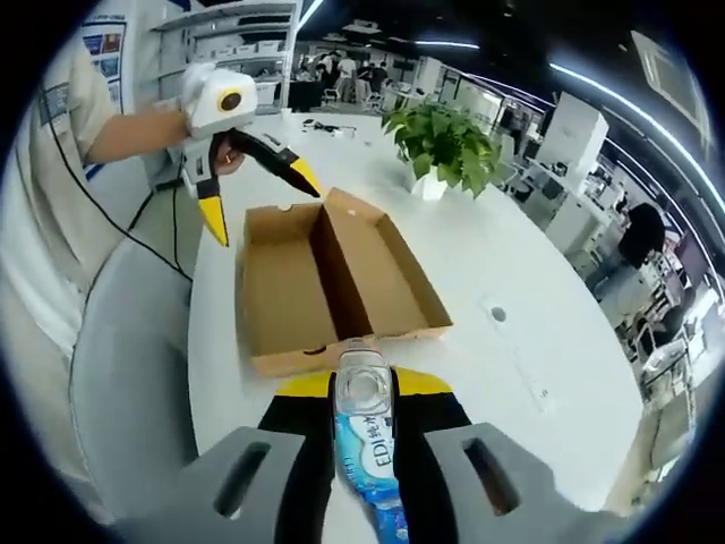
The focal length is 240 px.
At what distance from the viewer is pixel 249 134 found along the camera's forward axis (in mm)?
215

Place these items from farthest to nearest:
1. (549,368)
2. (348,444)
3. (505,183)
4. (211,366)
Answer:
(505,183) > (549,368) > (211,366) > (348,444)

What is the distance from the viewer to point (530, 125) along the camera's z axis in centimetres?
360.2

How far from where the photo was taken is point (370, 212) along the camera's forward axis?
0.527 metres

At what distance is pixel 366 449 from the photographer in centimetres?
23.1

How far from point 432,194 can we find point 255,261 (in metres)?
0.565

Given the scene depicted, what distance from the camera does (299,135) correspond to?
100.4 centimetres

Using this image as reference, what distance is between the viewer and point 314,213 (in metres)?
0.464

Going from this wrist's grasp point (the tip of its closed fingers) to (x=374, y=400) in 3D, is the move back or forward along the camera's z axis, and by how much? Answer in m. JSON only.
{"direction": "back", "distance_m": 0.023}

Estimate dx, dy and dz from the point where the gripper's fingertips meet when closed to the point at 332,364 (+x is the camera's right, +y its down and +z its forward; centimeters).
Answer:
(-5.5, 8.1, 18.7)

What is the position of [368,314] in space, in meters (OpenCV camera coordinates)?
(0.006, 0.061, 0.305)

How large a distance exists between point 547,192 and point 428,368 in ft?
14.429

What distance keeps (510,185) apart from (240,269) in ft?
9.966

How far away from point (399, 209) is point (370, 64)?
19.433 feet

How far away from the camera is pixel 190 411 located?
0.241 metres

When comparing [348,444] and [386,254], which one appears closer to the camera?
[348,444]

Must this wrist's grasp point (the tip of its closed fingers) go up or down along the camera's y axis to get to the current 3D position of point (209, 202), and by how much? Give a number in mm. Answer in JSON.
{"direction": "up", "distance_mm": 115}

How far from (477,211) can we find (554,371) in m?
0.589

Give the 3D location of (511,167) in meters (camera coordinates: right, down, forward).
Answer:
(1.884, -1.281, 2.432)

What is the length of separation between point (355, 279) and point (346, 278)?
2.3 cm

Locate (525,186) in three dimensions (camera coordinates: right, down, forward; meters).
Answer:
(2.151, -1.081, 2.527)

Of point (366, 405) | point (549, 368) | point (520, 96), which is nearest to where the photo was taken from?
point (366, 405)

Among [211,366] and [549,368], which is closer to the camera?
[211,366]

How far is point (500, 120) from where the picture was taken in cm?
409.5

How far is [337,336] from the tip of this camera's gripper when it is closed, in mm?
252

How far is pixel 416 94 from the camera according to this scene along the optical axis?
470.2 cm

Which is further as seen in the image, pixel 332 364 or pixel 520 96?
pixel 520 96
